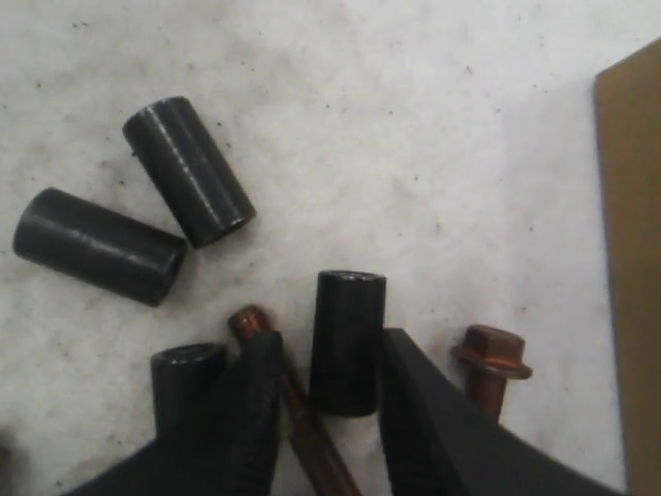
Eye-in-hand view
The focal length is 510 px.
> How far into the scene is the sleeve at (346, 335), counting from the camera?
About 4.8 in.
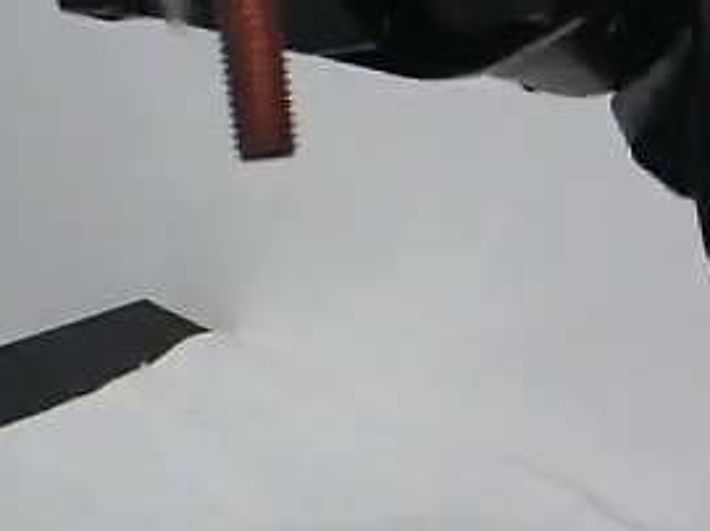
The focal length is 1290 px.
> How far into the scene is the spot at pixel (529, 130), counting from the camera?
About 30.5 in.
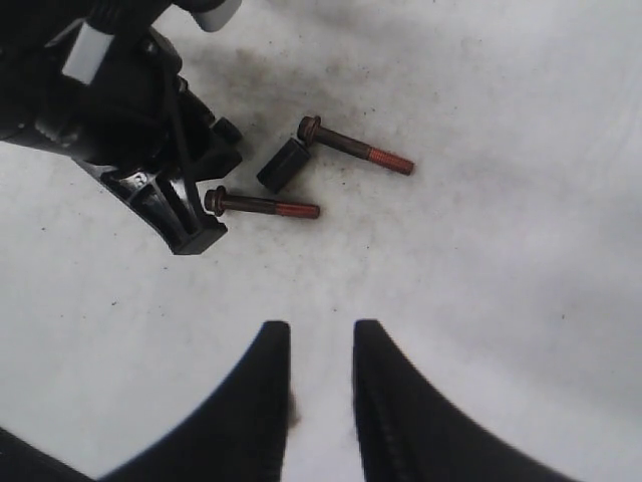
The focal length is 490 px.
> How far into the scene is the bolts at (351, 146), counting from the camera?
About 11.8 in.
